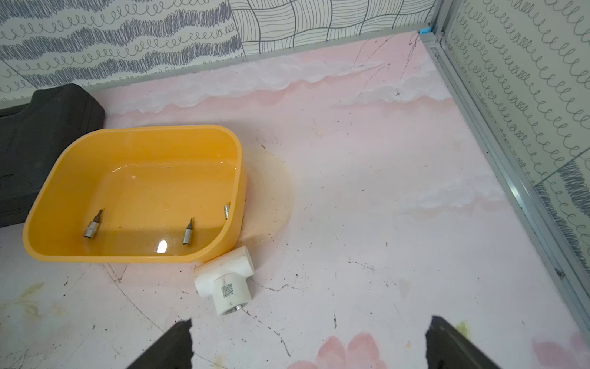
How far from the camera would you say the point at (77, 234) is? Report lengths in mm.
342 millimetres
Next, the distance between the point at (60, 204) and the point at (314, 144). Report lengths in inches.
13.3 inches
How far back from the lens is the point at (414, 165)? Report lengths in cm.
34.2 centimetres
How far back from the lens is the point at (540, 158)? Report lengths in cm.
33.5 centimetres
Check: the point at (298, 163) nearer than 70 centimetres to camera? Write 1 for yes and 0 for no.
1
